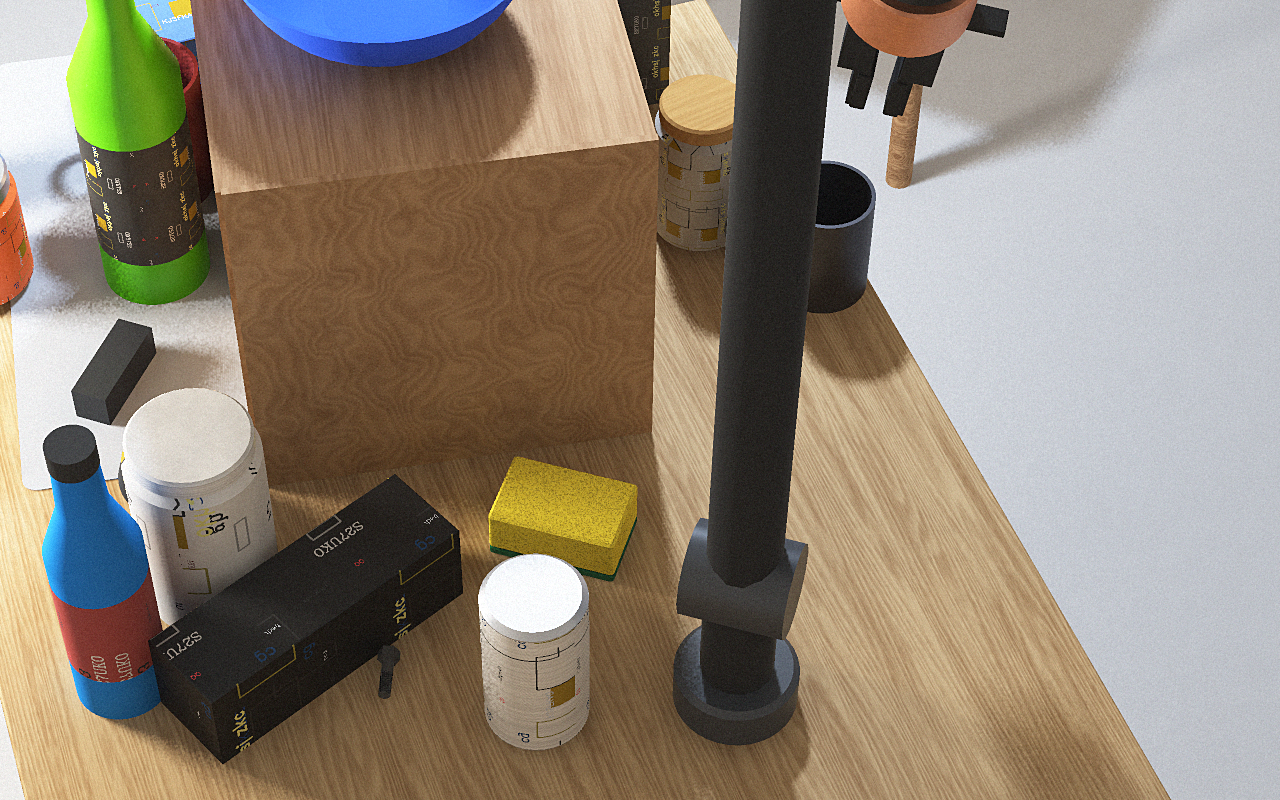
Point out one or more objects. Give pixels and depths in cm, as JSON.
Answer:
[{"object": "block", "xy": [113, 372], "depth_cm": 181.1}, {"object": "bottle", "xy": [99, 581], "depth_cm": 155.1}]

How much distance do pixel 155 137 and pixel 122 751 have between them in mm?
419

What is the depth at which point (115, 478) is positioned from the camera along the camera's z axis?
5.849 feet

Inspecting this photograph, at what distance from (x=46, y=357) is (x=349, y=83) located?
1.181 feet

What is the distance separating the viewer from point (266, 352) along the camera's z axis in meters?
1.682

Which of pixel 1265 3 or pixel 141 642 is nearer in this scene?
pixel 141 642

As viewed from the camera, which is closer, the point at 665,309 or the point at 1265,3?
the point at 665,309

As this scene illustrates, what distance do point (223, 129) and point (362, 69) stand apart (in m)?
0.098

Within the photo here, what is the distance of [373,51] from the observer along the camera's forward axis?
158.7 cm

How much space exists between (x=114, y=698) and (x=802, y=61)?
25.65 inches

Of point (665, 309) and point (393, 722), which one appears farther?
point (665, 309)

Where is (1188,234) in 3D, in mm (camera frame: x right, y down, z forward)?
(583, -176, 2802)

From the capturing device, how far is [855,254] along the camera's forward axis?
1.857m

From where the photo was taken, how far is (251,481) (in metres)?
1.611

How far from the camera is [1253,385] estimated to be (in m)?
2.661

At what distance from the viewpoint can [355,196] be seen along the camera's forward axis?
159.6cm

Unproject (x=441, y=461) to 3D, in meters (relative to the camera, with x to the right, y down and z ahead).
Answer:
(-0.135, 0.042, 1.795)

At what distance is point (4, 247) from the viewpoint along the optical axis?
72.78 inches
